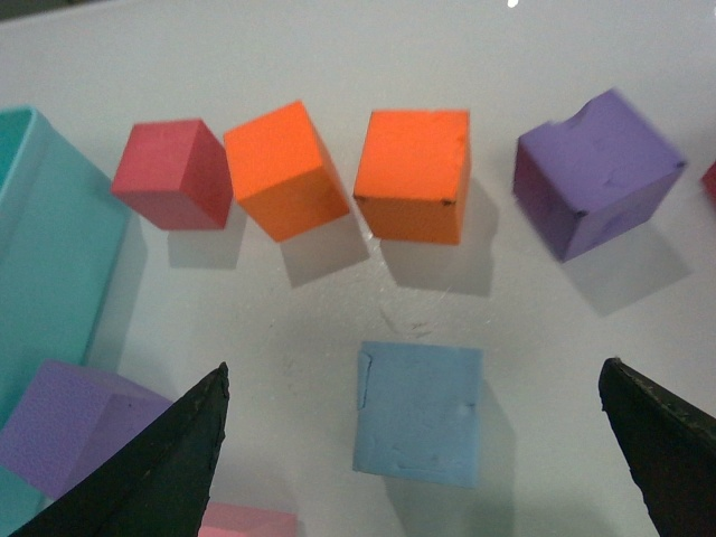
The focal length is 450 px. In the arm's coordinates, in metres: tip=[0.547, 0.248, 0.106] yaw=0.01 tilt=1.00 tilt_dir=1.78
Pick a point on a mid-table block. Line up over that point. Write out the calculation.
Mid-table block: at (420, 413)
Spot straight below the gripper: (445, 429)
Gap right in the picture ≈ -0.011 m
Gap up in the picture ≈ 0.007 m
Picture right, in the arm's axes = (cos(yaw), sin(yaw)) = (cos(0.01), sin(0.01)) = (1.000, 0.010)
Picture up, in the arm's axes = (-sin(yaw), cos(yaw)) = (-0.010, 1.000)
Move = gap right × picture right + gap up × picture up = -0.011 × (1.000, 0.010) + 0.007 × (-0.010, 1.000) = (-0.011, 0.007) m
Goal = tip + move = (0.547, 0.248) + (-0.011, 0.007) = (0.536, 0.255) m
Length of the move = √((-0.011)² + 0.007²) = 0.013 m
Lined up to begin with (within 0.02 m)? 0.013 < 0.02, so yes
